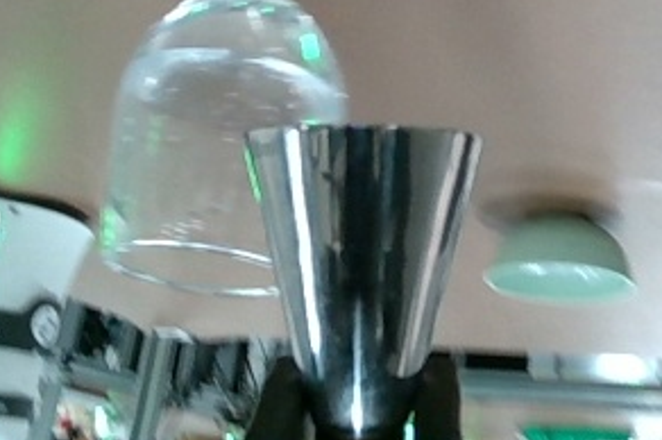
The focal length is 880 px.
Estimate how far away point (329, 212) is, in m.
0.136
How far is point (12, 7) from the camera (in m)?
0.532
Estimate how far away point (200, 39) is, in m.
0.276
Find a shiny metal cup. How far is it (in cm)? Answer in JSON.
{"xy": [361, 202], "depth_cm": 13.5}
